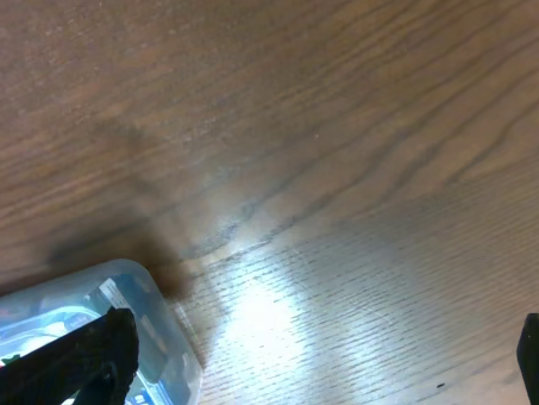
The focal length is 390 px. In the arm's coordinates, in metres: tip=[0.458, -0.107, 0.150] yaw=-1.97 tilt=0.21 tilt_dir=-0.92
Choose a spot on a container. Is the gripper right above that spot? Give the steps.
Container: at (4, 328)
Where the gripper would land: (302, 195)
Gap right in the picture ~ -0.165 m
Gap up in the picture ~ -0.061 m
Picture right, in the arm's axes = (cos(yaw), sin(yaw)) = (cos(-1.97), sin(-1.97)) = (-0.389, -0.921)
Picture up, in the arm's axes = (-sin(yaw), cos(yaw)) = (0.921, -0.389)
Move = gap right * picture right + gap up * picture up = -0.165 * (-0.389, -0.921) + (-0.061) * (0.921, -0.389) = (0.008, 0.176) m
Target = tip + move = (0.458, -0.107) + (0.008, 0.176) = (0.466, 0.069) m
Distance to move = sqrt(0.008**2 + 0.176**2) = 0.176 m
Lined up (within 0.02 m)? 0.176 >= 0.02, so no
